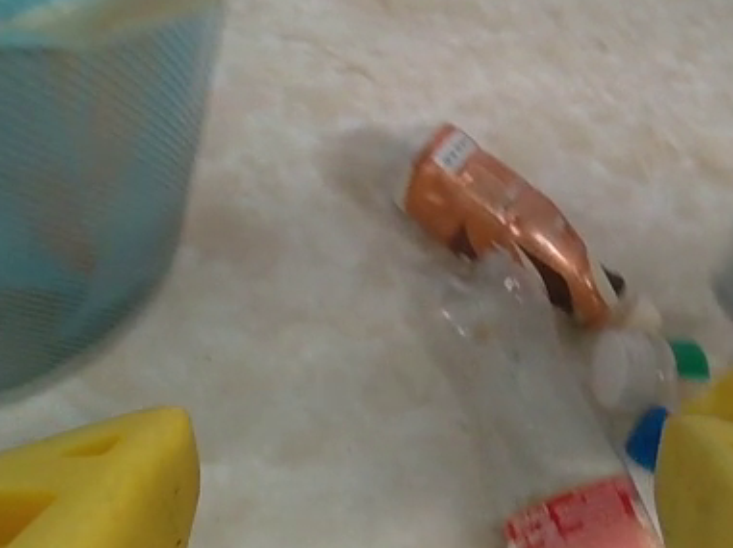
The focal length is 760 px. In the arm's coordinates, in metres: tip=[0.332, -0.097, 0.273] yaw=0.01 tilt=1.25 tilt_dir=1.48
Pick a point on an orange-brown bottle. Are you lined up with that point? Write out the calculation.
Orange-brown bottle: at (493, 218)
Where the gripper would land if lowered straight down: below the image
Offset right in the image ≈ 0.096 m
Offset up in the image ≈ 0.224 m
Image right, in the arm's axes = (cos(yaw), sin(yaw)) = (cos(0.01), sin(0.01)) = (1.000, 0.010)
Image up, in the arm's axes = (-sin(yaw), cos(yaw)) = (-0.010, 1.000)
Move = offset right × image right + offset up × image up = 0.096 × (1.000, 0.010) + 0.224 × (-0.010, 1.000) = (0.094, 0.225) m
New position = tip + move = (0.332, -0.097) + (0.094, 0.225) = (0.426, 0.128) m
Length of the move = √(0.094² + 0.225²) = 0.244 m
Lined up (within 0.02 m)? 0.244 ≥ 0.02, so no
